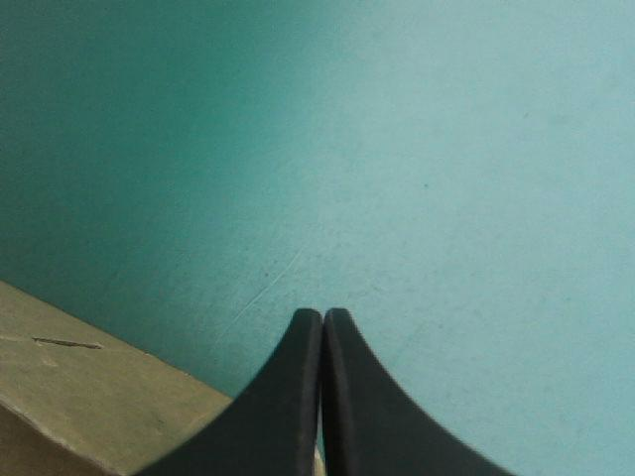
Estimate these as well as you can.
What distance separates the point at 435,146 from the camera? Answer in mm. 324 mm
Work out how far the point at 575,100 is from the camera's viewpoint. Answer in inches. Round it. 13 in
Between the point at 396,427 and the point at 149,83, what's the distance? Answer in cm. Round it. 31 cm
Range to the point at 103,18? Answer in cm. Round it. 35 cm
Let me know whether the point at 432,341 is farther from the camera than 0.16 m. yes
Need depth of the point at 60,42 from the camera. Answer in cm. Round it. 34 cm
